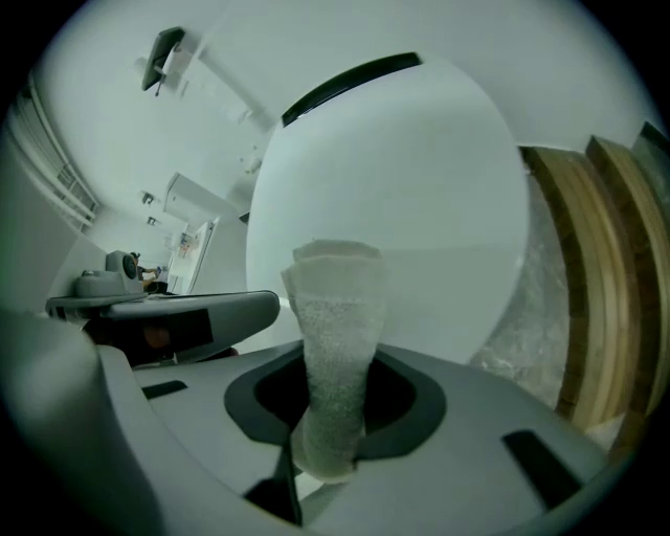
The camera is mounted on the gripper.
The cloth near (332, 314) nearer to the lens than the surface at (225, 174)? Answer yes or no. Yes.
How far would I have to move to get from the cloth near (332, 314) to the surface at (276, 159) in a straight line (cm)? Roughly 30.5 cm.
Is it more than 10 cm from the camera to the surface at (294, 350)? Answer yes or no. No.
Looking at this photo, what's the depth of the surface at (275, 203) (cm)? Roughly 21.9 cm.
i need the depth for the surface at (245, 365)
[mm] Roughly 60 mm.
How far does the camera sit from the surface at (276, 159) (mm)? Roughly 252 mm.
